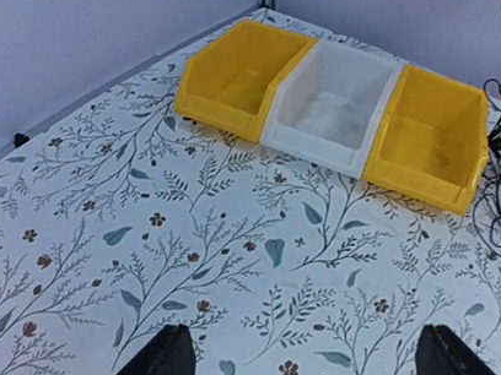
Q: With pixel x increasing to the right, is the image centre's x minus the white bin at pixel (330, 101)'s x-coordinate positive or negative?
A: negative
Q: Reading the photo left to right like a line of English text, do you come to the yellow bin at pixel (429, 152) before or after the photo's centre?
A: after
